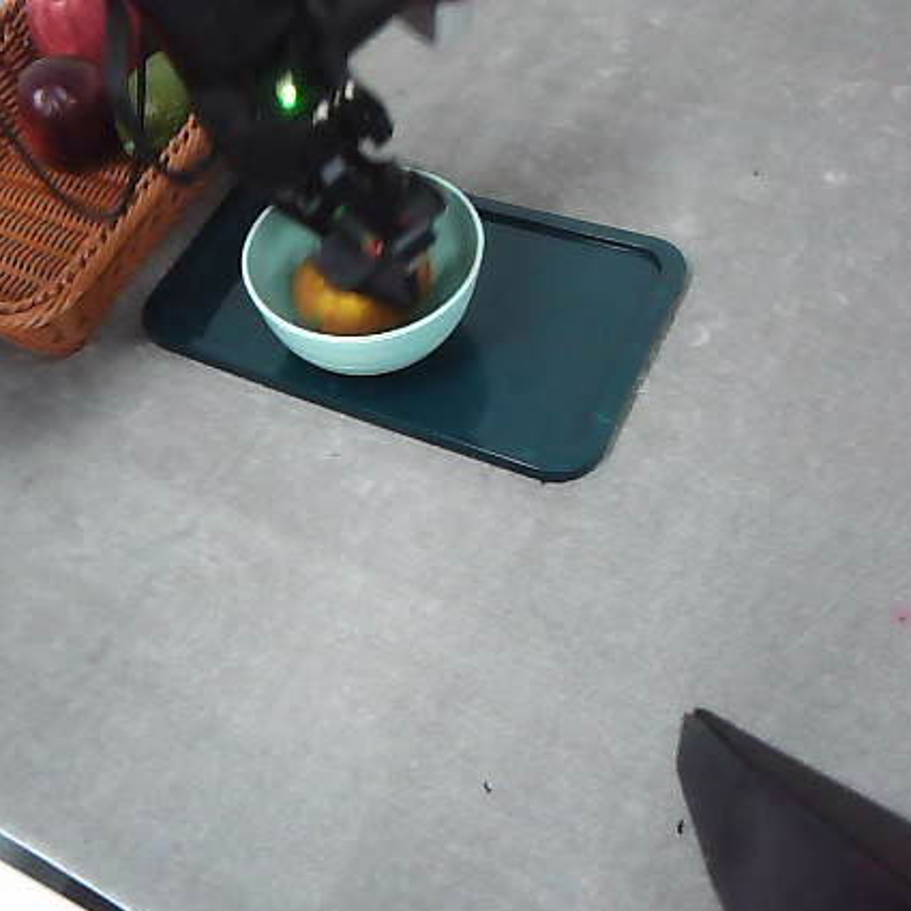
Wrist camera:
**Align with the bowl at column 457, row 290: left or right? Format: JSON**
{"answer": "right"}

**In the approach direction, what's the distance between the fingertips and the bowl at column 457, row 290? (Unit: millimetres) Format: JSON**
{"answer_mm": 377}

